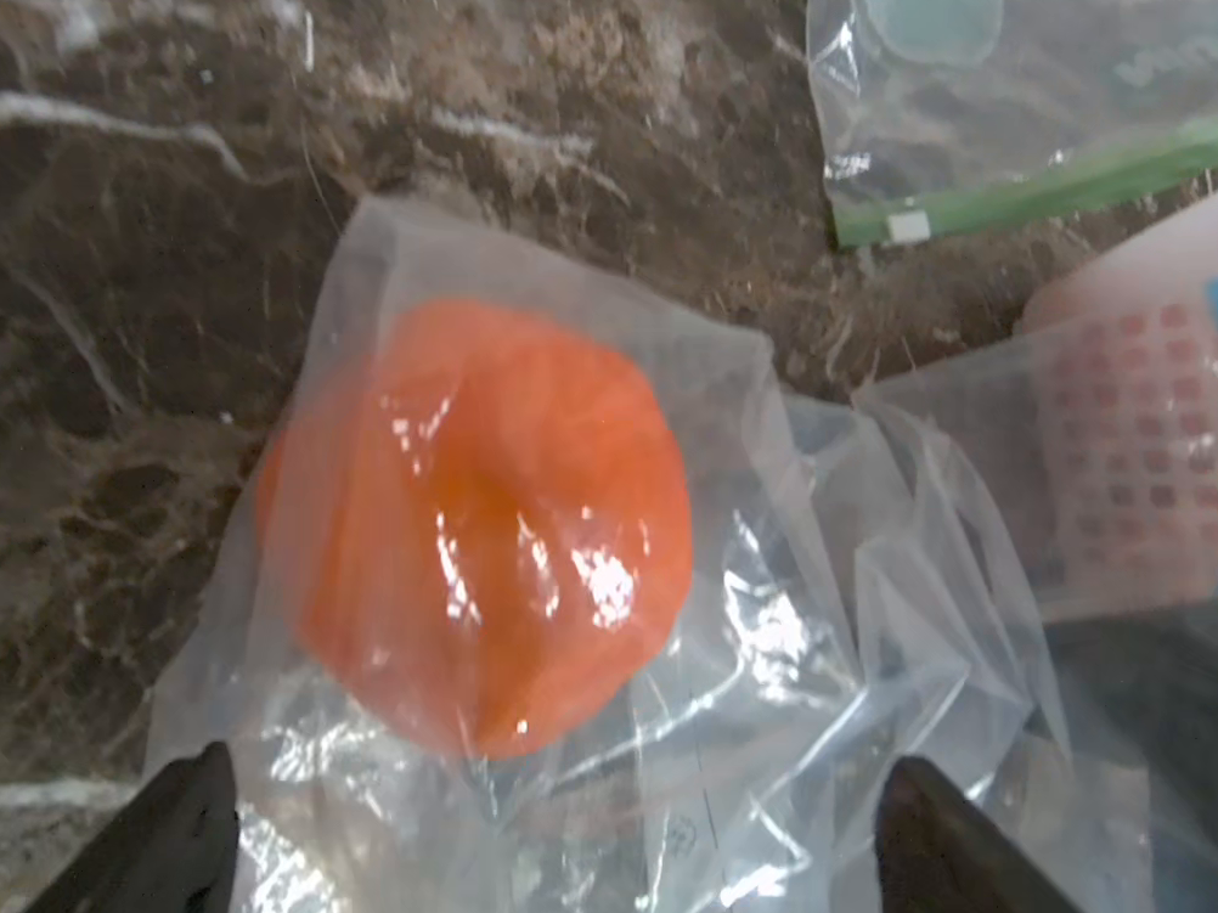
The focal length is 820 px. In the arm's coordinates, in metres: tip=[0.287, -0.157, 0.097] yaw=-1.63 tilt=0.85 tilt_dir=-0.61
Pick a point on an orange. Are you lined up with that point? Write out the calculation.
Orange: pixel (471, 482)
Where the gripper would land if lowered straight down: (327, 687)
Error right in the image ≈ 0.003 m
Error up in the image ≈ 0.036 m
Image right, in the arm's axes = (cos(yaw), sin(yaw)) = (cos(-1.63), sin(-1.63)) = (-0.059, -0.998)
Image up, in the arm's axes = (-sin(yaw), cos(yaw)) = (0.998, -0.059)
Move = error right * image right + error up * image up = 0.003 * (-0.059, -0.998) + 0.036 * (0.998, -0.059) = (0.036, -0.005) m
Target = tip + move = (0.287, -0.157) + (0.036, -0.005) = (0.323, -0.162) m
Distance to move = sqrt(0.036^2 + (-0.005)^2) = 0.036 m
Lined up (within 0.02 m)? 0.036 >= 0.02, so no
